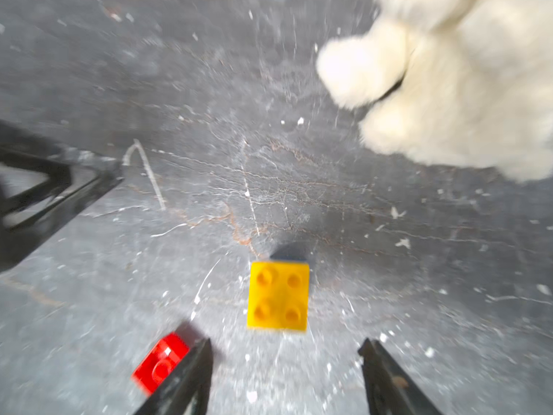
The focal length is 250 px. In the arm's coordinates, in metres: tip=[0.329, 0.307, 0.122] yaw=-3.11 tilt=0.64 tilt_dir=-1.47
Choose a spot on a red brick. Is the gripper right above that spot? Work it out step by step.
Red brick: at (159, 362)
Spot straight below the gripper: (295, 326)
Error right in the image ≈ -0.102 m
Error up in the image ≈ -0.039 m
Image right, in the arm's axes = (cos(yaw), sin(yaw)) = (cos(-3.11), sin(-3.11)) = (-1.000, -0.032)
Image up, in the arm's axes = (-sin(yaw), cos(yaw)) = (0.032, -1.000)
Move = error right * image right + error up * image up = -0.102 * (-1.000, -0.032) + (-0.039) * (0.032, -1.000) = (0.101, 0.042) m
New position = tip + move = (0.329, 0.307) + (0.101, 0.042) = (0.430, 0.349) m
Length of the move = sqrt(0.101^2 + 0.042^2) = 0.109 m
Lined up (within 0.02 m)? 0.109 >= 0.02, so no
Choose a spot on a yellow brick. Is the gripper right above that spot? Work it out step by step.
Yellow brick: at (279, 297)
Spot straight below the gripper: (295, 326)
Error right in the image ≈ -0.009 m
Error up in the image ≈ 0.014 m
Image right, in the arm's axes = (cos(yaw), sin(yaw)) = (cos(-3.11), sin(-3.11)) = (-1.000, -0.032)
Image up, in the arm's axes = (-sin(yaw), cos(yaw)) = (0.032, -1.000)
Move = error right * image right + error up * image up = -0.009 * (-1.000, -0.032) + 0.014 * (0.032, -1.000) = (0.009, -0.014) m
New position = tip + move = (0.329, 0.307) + (0.009, -0.014) = (0.338, 0.293) m
Length of the move = sqrt(0.009^2 + (-0.014)^2) = 0.017 m
Lined up (within 0.02 m)? 0.017 < 0.02, so yes
